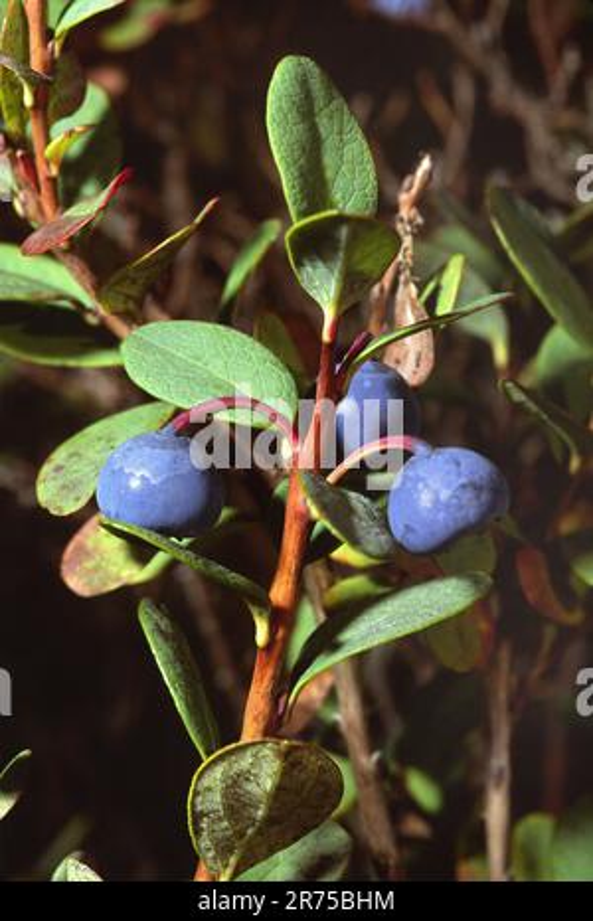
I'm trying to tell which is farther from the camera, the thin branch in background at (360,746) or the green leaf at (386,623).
The thin branch in background

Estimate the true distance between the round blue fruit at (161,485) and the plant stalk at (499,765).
Roughly 49 mm

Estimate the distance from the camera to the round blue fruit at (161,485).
Roughly 115 mm

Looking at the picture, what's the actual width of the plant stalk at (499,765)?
Roughly 2 mm

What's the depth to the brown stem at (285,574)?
Roughly 118 mm

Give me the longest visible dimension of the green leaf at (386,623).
Roughly 15 mm

